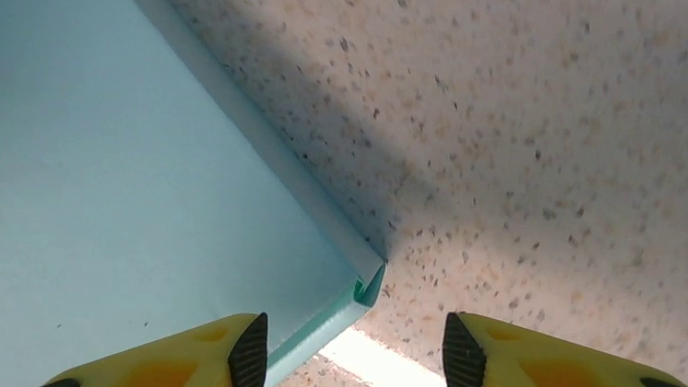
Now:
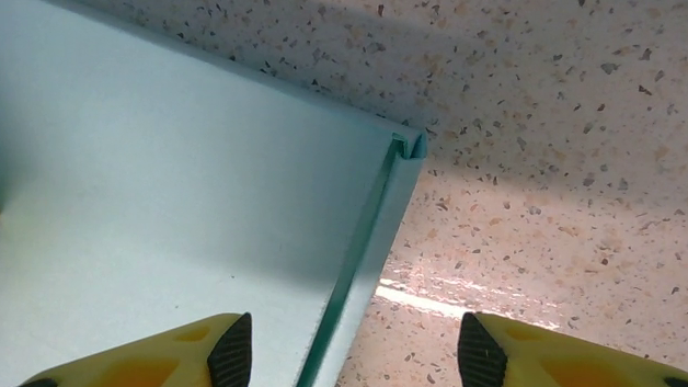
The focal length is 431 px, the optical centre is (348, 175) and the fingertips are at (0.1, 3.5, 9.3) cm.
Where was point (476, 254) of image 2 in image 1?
[405, 343]
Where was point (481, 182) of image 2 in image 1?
[424, 280]
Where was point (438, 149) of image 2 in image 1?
[395, 242]
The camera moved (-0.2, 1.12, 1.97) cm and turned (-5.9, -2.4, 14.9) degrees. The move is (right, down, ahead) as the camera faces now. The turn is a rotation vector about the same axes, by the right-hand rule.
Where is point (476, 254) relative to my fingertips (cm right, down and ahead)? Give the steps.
Same point in image 1: (405, 343)
Lens distortion: small
With the camera's turn undone = (405, 343) rotated by (5.9, 2.4, -14.9) degrees = (456, 273)
Parallax in x = 456 − 476 = -20 px
Pixels from centre = 456 − 348 = 108 px
Depth = (focal length × move right − pixels from centre × move ahead) ÷ parallax = (431 × (-0.2) − 108 × 1.97) ÷ (-20) = (-86.2 − 212.76) ÷ (-20) = -298.96 ÷ (-20) = 14.9 cm
Right of the camera = (x − centre x) × depth ÷ focal length = (476 − 348) × 14.9 ÷ 431 = 4.4 cm
Down from the camera = (y − centre y) × depth ÷ focal length = (254 − 175) × 14.9 ÷ 431 = 2.7 cm
Offset = (right, down, depth) − fingertips = (4.4, 2.7, 14.9) − (0.1, 3.5, 9.3) = (4.3, -0.8, 5.6) cm
Between the fingers? no
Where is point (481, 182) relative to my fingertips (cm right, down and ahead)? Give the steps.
Same point in image 1: (424, 280)
Lens distortion: small
With the camera's turn undone = (424, 280) rotated by (5.9, 2.4, -14.9) degrees = (460, 210)
Parallax in y = 210 − 182 = 28 px
Pixels from centre = 210 − 175 = 35 px
Depth = (focal length × move down − pixels from centre × move ahead) ÷ parallax = (431 × 1.12 − 35 × 1.97) ÷ 28 = (482.72 − 68.95) ÷ 28 = 413.77 ÷ 28 = 14.8 cm
Right of the camera = (x − centre x) × depth ÷ focal length = (481 − 348) × 14.8 ÷ 431 = 4.6 cm
Down from the camera = (y − centre y) × depth ÷ focal length = (182 − 175) × 14.8 ÷ 431 = 0.2 cm
Offset = (right, down, depth) − fingertips = (4.6, 0.2, 14.8) − (0.1, 3.5, 9.3) = (4.5, -3.3, 5.5) cm
Between the fingers? no
